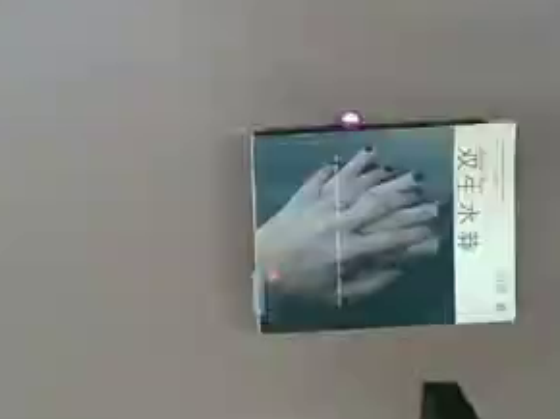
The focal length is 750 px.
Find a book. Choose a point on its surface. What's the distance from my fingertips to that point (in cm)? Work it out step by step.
Where the fingertips would meet: pixel (205, 392), depth: about 15.6 cm
Book: pixel (385, 224), depth: about 59.7 cm
Forward = object depth - fingertip depth = 59.7 - 15.6 = 44.1 cm
Right of the fingertips: about 12.0 cm
Down from the fingertips: about 0.9 cm
Total distance = sqrt(forward^2 + right^2 + down^2) = sqrt(44.1^2 + 12.0^2 + 0.9^2) = 45.7 cm
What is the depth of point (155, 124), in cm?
61.5
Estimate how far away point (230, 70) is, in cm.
60.6
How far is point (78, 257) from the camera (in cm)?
63.5
